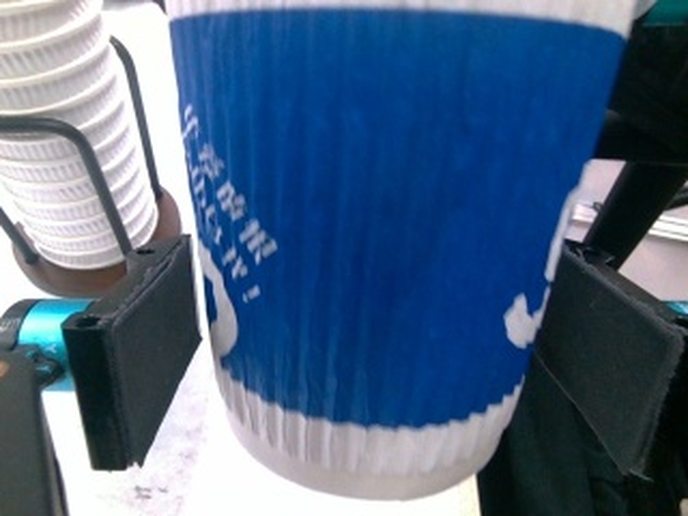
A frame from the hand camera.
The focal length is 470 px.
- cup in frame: Yes.
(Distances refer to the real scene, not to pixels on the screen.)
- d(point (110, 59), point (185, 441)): 7.8in.
